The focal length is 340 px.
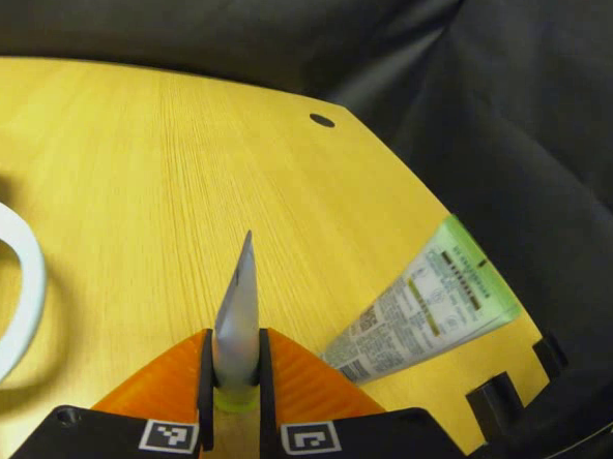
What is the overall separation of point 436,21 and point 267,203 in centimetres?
72.2

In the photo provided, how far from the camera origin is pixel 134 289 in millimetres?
198

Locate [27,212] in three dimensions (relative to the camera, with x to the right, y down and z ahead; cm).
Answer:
(-21.7, -1.0, 19.2)

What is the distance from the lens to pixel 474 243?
12.5 cm

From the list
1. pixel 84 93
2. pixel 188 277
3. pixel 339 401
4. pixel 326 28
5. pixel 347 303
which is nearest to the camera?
pixel 339 401

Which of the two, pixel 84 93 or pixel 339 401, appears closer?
pixel 339 401

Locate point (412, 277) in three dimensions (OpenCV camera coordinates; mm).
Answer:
(49, 25, 146)

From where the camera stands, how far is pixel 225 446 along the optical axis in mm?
140

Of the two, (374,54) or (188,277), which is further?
(374,54)

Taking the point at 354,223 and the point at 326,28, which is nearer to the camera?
the point at 354,223

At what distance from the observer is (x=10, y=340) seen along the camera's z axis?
0.091m

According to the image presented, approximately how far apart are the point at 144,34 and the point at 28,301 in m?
0.577

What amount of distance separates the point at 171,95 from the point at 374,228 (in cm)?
38.2

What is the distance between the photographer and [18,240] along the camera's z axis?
127mm

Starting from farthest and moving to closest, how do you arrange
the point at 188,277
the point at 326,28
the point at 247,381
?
the point at 326,28, the point at 188,277, the point at 247,381

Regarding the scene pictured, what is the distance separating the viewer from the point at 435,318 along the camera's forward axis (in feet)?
0.432

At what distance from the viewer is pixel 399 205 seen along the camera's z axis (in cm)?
46.5

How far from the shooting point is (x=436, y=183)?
828mm

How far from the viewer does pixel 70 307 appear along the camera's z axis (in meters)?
0.164

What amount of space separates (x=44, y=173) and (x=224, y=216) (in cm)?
18.0

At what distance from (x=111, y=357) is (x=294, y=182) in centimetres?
29.7

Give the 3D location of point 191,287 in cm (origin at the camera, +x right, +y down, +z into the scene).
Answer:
(-8.0, 4.9, 22.2)

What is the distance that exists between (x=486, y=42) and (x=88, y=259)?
0.999 m
